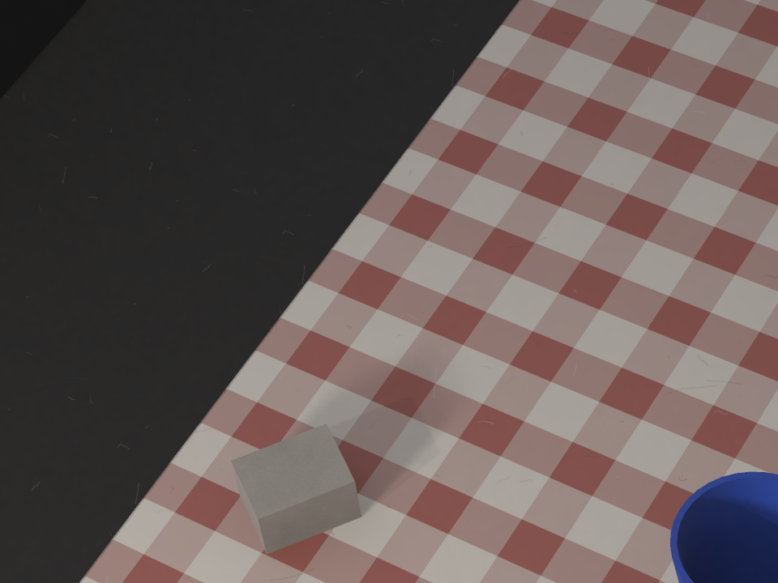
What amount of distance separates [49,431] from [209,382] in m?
0.152

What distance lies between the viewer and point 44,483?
2426 mm

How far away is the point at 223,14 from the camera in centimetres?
277.2

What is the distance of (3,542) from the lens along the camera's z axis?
2391 millimetres

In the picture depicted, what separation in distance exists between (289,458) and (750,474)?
0.743ft

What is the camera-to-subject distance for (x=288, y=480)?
1.266 m

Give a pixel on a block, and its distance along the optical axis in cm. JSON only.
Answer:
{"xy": [297, 488], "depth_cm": 126.3}

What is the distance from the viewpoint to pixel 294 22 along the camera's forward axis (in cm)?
275.4

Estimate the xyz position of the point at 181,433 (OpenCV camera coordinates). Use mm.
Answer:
(-188, 129, 2445)

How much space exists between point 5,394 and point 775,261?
126.7cm

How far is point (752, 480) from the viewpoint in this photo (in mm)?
1177

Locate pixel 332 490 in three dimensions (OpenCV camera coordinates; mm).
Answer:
(-26, 93, 1260)

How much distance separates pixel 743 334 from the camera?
4.365 feet

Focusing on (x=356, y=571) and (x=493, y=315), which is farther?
(x=493, y=315)

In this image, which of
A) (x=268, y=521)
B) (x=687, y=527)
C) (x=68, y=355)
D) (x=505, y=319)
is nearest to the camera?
(x=687, y=527)

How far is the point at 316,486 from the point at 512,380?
124mm

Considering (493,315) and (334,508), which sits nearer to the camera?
(334,508)

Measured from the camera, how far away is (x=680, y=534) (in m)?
1.166
